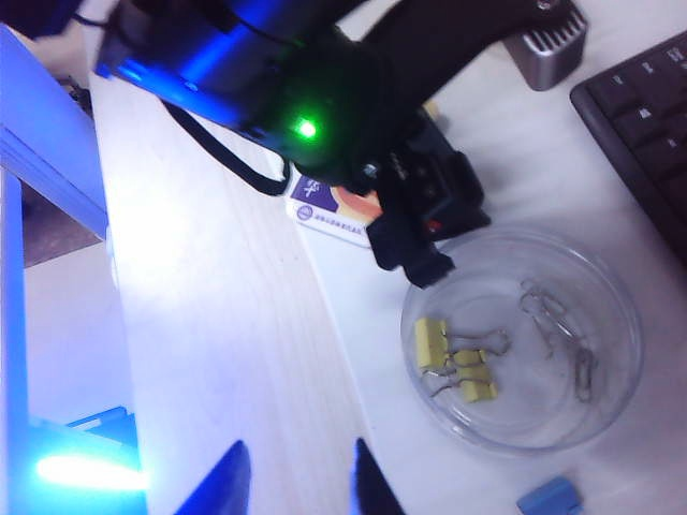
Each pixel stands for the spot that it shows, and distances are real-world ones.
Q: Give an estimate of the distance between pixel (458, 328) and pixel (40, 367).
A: about 45.7 inches
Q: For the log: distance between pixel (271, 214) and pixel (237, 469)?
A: about 12.4 inches
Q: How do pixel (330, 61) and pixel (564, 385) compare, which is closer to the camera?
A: pixel (330, 61)
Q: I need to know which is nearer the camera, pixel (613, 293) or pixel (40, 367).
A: pixel (613, 293)
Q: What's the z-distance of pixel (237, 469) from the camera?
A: about 3.3 inches
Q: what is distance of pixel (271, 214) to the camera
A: about 15.3 inches
